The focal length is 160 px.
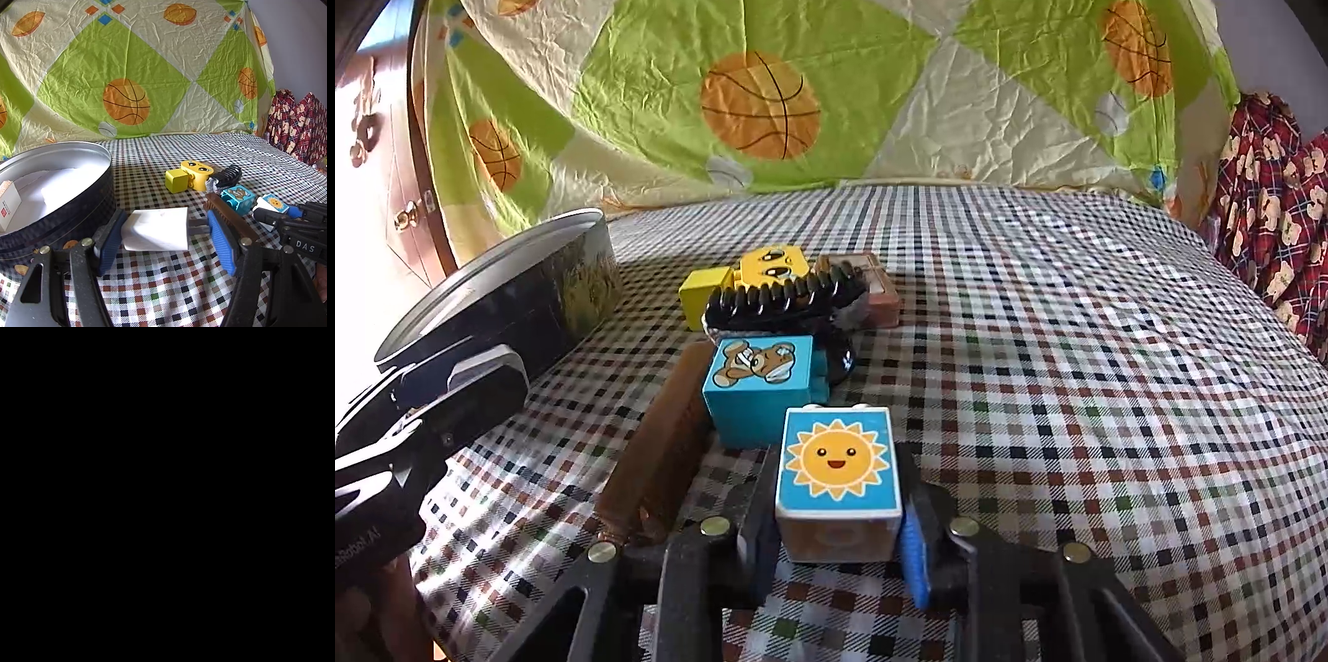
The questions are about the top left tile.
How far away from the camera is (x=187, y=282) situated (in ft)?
0.350

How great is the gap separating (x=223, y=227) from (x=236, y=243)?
0.018 metres

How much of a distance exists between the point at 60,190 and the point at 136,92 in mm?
370

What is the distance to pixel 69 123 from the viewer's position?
0.429 meters

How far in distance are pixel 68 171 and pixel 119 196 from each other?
5.74 inches

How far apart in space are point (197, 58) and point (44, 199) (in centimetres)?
61.6

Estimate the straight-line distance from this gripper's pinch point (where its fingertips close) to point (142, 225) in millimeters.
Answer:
35

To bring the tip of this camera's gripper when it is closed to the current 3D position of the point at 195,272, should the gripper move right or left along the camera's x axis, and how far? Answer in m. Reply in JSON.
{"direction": "right", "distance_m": 0.027}

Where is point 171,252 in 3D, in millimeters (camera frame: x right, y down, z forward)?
(8, 91, 138)

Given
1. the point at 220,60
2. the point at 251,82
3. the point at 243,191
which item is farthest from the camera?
the point at 251,82

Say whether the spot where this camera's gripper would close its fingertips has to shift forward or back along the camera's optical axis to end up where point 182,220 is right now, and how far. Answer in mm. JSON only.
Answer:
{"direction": "back", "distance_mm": 31}

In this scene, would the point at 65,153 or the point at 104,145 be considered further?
the point at 104,145

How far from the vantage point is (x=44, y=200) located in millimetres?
189

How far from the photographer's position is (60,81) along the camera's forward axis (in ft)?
1.123

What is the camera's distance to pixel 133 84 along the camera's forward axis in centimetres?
43.9

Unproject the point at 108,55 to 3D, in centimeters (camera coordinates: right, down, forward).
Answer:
(-16.9, -33.5, 36.8)

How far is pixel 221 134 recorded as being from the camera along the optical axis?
0.613 m

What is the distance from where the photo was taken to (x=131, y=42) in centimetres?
37.2

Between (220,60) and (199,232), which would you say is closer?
(199,232)

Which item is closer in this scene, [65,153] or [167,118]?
[65,153]

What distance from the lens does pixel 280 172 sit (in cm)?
31.4

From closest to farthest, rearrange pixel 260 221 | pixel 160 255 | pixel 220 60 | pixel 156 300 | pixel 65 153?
pixel 156 300, pixel 160 255, pixel 260 221, pixel 65 153, pixel 220 60

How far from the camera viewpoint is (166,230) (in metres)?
0.092

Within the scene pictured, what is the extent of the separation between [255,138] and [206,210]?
1.776ft

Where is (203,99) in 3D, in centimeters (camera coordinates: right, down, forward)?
(15.1, -24.8, 54.4)

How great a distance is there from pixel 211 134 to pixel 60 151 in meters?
0.536

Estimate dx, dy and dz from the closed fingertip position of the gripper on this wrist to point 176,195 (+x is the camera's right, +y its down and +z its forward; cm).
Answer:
(1.8, 0.7, 10.5)
